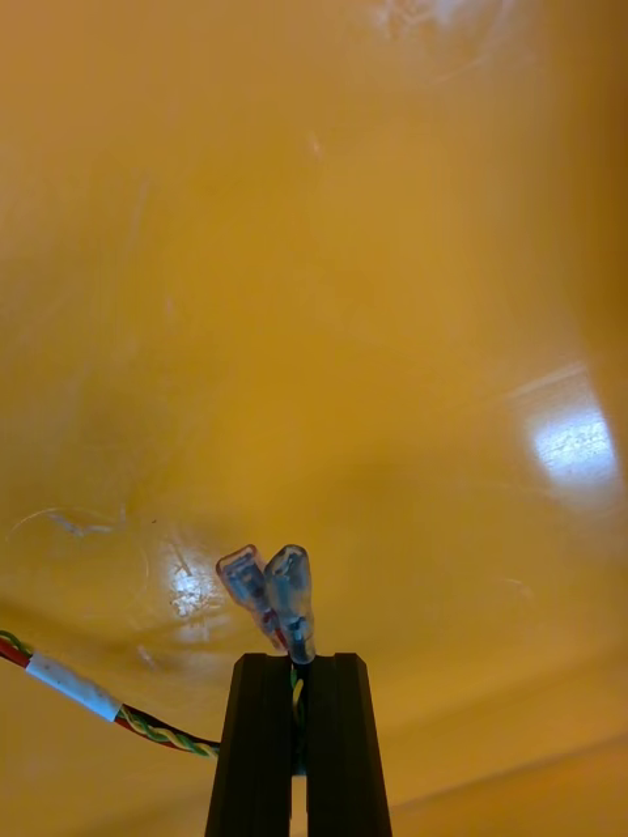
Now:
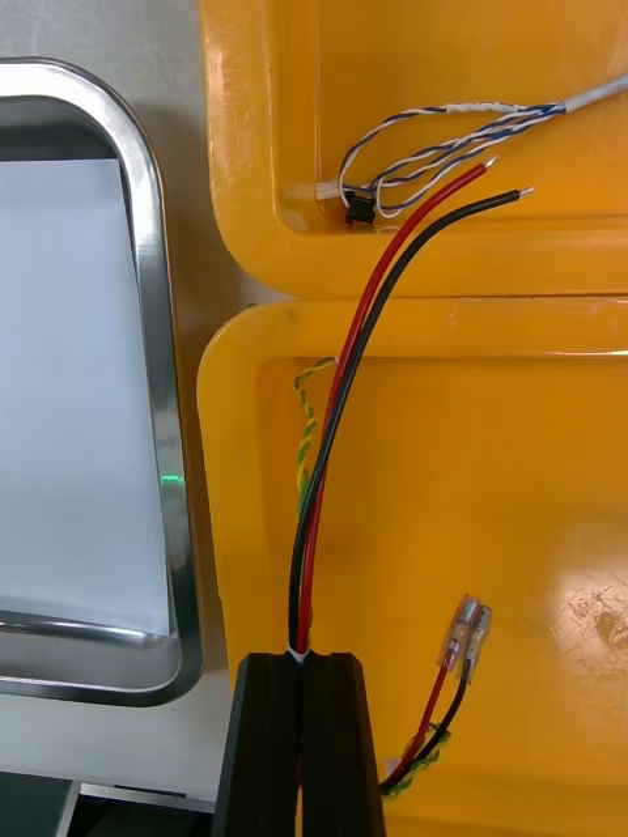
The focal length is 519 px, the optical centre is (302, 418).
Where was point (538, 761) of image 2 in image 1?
[89, 802]
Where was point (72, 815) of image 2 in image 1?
out of view
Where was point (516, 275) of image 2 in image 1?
out of view
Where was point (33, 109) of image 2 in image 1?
out of view
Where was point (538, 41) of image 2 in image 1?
out of view
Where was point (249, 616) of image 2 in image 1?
out of view
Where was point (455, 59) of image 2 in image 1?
out of view
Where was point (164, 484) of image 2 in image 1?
out of view
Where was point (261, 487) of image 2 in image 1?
out of view
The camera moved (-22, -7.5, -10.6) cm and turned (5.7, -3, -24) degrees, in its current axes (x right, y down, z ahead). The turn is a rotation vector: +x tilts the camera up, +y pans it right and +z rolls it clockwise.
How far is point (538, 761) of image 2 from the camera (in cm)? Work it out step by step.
Same point in image 1: (89, 802)
Lens distortion: too large to triangulate
Estimated depth: about 25.5 cm
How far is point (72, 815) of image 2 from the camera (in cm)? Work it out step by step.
Same point in image 1: out of view, so can't triangulate
Estimated depth: about 54.0 cm
